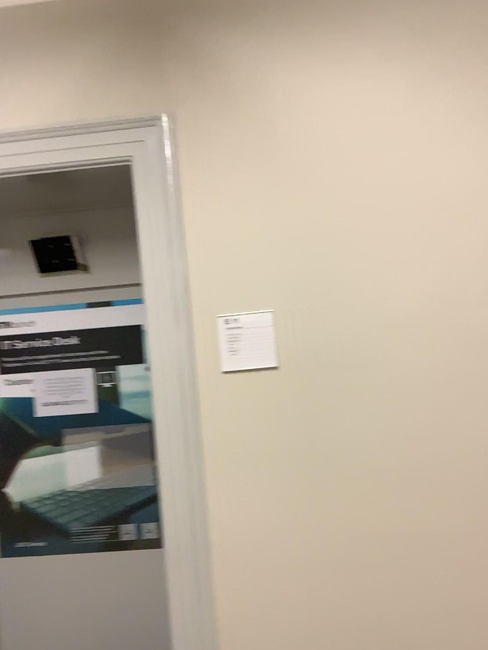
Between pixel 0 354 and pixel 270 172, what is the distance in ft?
5.36

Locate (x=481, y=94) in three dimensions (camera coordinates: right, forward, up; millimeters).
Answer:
(867, 2533, 841)

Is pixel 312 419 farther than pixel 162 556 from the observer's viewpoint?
No

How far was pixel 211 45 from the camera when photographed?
2.65m

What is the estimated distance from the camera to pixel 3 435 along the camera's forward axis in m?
3.32

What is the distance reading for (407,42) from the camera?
2.57 m

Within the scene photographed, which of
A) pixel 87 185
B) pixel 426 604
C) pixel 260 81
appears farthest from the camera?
pixel 87 185

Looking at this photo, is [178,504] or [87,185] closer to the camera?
[178,504]

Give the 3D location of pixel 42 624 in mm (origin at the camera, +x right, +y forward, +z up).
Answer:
(-959, 3266, -1426)

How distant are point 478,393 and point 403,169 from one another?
2.84 feet

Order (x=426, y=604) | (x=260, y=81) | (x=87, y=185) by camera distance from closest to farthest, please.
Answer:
1. (x=426, y=604)
2. (x=260, y=81)
3. (x=87, y=185)

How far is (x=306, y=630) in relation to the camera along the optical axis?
2.51m

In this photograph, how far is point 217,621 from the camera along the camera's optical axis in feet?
8.34

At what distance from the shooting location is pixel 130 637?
3.21 m

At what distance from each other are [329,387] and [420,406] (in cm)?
34

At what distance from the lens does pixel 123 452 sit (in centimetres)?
326

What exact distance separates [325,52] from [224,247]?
817 millimetres

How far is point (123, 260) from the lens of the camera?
10.7 ft

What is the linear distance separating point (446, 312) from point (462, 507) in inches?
28.0

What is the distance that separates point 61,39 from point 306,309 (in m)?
1.40

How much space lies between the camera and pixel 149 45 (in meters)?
2.68

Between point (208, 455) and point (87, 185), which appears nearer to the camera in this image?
point (208, 455)

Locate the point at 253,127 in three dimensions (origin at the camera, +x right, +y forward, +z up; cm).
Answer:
(4, 262, 74)
